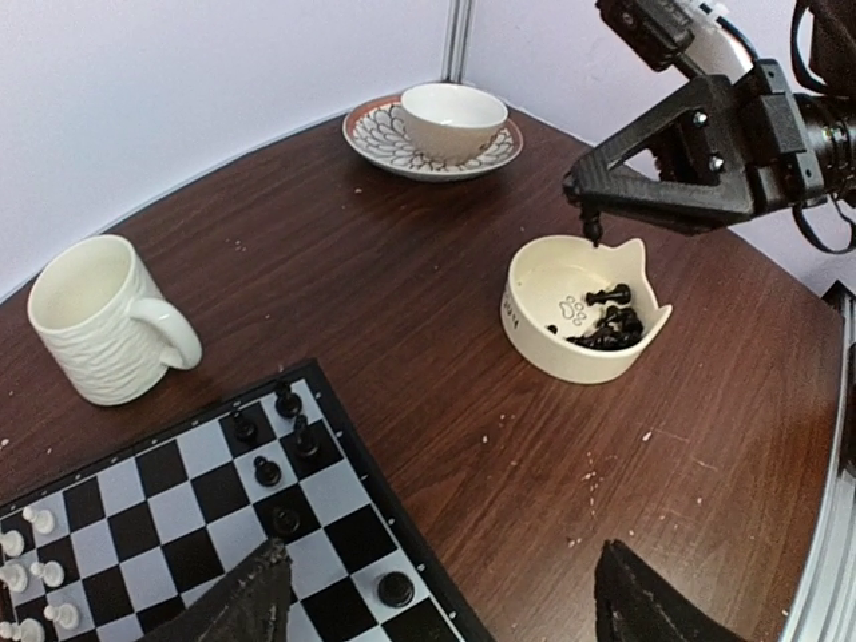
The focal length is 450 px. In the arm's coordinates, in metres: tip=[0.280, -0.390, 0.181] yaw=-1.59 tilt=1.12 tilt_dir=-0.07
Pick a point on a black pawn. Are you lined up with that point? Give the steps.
Black pawn: pixel (396, 591)
Going straight down, the gripper lands at: (413, 614)
Offset right in the picture ≈ -0.009 m
Offset up in the picture ≈ 0.012 m
Picture right, in the arm's axes = (cos(yaw), sin(yaw)) = (cos(-1.59), sin(-1.59)) = (-0.019, -1.000)
Picture up, in the arm's axes = (-sin(yaw), cos(yaw)) = (1.000, -0.019)
Move = offset right * picture right + offset up * picture up = -0.009 * (-0.019, -1.000) + 0.012 * (1.000, -0.019) = (0.012, 0.009) m
Target = tip + move = (0.280, -0.390) + (0.012, 0.009) = (0.292, -0.381) m
Length of the move = sqrt(0.012^2 + 0.009^2) = 0.015 m
Lined up (within 0.02 m)? 0.015 < 0.02, so yes
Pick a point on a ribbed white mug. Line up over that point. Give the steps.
Ribbed white mug: pixel (99, 313)
Going straight down, the gripper lands at: (413, 614)
Offset right in the picture ≈ -0.204 m
Offset up in the picture ≈ 0.131 m
Picture right, in the arm's axes = (cos(yaw), sin(yaw)) = (cos(-1.59), sin(-1.59)) = (-0.019, -1.000)
Picture up, in the arm's axes = (-sin(yaw), cos(yaw)) = (1.000, -0.019)
Move = offset right * picture right + offset up * picture up = -0.204 * (-0.019, -1.000) + 0.131 * (1.000, -0.019) = (0.135, 0.202) m
Target = tip + move = (0.280, -0.390) + (0.135, 0.202) = (0.415, -0.188) m
Length of the move = sqrt(0.135^2 + 0.202^2) = 0.243 m
Already lined up (within 0.02 m)? 0.243 >= 0.02, so no
